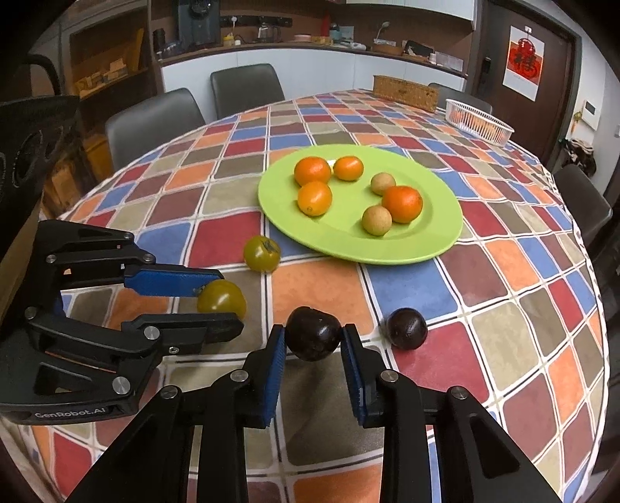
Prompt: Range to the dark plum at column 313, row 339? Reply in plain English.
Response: In this image, the depth of the dark plum at column 313, row 339 is roughly 10.6 cm.

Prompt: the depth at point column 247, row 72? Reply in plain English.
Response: The distance between the lens and point column 247, row 72 is 81.2 cm.

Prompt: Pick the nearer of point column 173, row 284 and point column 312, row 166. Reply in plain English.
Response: Between point column 173, row 284 and point column 312, row 166, the one closer to the camera is point column 173, row 284.

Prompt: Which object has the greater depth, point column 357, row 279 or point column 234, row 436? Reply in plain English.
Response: Comparing how far point column 357, row 279 and point column 234, row 436 are from the camera, the farther is point column 357, row 279.

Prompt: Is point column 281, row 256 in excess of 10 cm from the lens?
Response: yes

